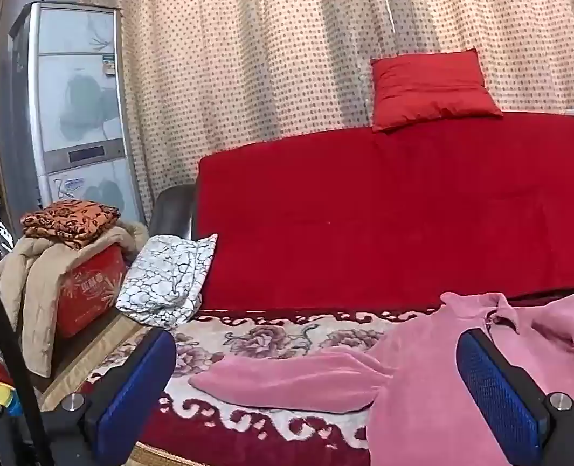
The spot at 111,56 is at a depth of 122.8 cm.
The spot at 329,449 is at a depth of 39.7 cm.
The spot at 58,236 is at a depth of 74.5 cm.
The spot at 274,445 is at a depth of 42.3 cm.
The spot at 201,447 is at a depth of 44.6 cm.
